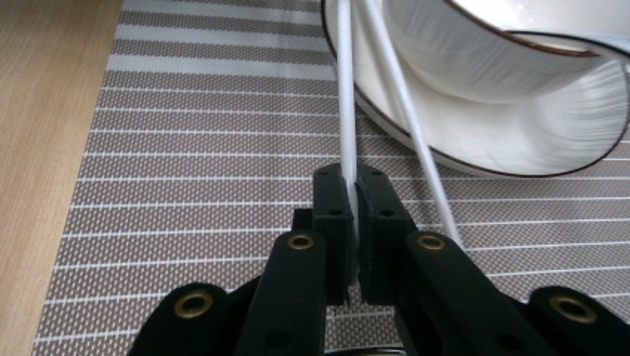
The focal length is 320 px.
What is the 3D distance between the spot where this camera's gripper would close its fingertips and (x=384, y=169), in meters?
0.063

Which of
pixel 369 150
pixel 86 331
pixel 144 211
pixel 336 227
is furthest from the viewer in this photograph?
pixel 369 150

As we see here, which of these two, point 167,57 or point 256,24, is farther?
point 256,24

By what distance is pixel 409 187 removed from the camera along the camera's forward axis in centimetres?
16.6

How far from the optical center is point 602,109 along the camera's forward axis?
7.10 inches

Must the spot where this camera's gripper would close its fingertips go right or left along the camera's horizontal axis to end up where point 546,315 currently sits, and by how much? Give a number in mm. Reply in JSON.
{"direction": "right", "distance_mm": 29}

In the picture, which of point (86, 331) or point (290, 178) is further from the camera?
point (290, 178)

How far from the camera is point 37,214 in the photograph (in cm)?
13.4

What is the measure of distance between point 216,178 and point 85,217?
5.6 cm

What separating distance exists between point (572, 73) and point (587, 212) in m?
0.092

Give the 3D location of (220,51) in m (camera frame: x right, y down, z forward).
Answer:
(-0.054, -0.073, 0.185)

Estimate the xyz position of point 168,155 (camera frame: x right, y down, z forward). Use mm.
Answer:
(-70, -11, 154)

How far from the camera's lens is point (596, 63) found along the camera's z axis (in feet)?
0.406

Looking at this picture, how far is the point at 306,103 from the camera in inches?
7.03

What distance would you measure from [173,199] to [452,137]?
146mm

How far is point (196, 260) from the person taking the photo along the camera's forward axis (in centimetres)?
13.6

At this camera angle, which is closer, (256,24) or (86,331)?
(86,331)

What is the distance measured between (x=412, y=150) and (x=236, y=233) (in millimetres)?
102

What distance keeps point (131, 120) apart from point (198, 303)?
0.133 metres

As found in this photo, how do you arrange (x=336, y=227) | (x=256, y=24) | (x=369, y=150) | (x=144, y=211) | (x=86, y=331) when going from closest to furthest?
(x=336, y=227) < (x=86, y=331) < (x=144, y=211) < (x=369, y=150) < (x=256, y=24)

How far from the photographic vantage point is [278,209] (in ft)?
0.495

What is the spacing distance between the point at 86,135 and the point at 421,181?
16.6cm

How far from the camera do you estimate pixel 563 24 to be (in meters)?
0.161

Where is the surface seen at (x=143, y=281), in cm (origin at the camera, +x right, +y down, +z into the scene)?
(-6.9, 4.2, 13.0)

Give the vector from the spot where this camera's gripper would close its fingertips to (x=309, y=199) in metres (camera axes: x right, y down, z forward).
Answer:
(-0.011, 0.004, 0.043)

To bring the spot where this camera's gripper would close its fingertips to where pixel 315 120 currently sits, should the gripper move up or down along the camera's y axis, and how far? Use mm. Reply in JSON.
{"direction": "up", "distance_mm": 37}

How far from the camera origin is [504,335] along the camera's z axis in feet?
0.151
